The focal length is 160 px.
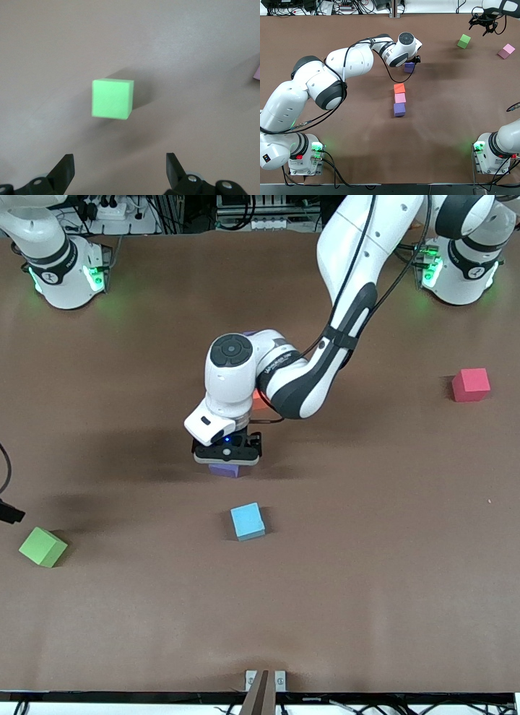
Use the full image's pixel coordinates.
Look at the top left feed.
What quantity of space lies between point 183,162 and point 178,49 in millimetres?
225

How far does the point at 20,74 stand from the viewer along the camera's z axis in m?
0.329

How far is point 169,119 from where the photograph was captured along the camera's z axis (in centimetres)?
31.0

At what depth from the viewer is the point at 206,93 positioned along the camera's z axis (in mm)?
294

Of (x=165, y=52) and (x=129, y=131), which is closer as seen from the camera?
(x=165, y=52)

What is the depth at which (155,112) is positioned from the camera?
12.24 inches

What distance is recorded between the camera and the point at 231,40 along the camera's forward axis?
273 millimetres

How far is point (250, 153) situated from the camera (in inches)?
11.92

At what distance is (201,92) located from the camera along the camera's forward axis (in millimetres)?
294

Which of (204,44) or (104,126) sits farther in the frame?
(104,126)

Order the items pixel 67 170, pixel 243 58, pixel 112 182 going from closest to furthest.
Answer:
pixel 67 170, pixel 243 58, pixel 112 182

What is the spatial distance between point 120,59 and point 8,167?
371mm

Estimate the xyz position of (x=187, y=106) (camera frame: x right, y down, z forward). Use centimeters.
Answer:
(10.9, 1.6, 30.2)

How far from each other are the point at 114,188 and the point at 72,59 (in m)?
0.292

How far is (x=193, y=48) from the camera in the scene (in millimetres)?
283

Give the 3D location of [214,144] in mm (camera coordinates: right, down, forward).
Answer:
(165, 91, 308)

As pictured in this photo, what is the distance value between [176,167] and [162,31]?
24.0 cm
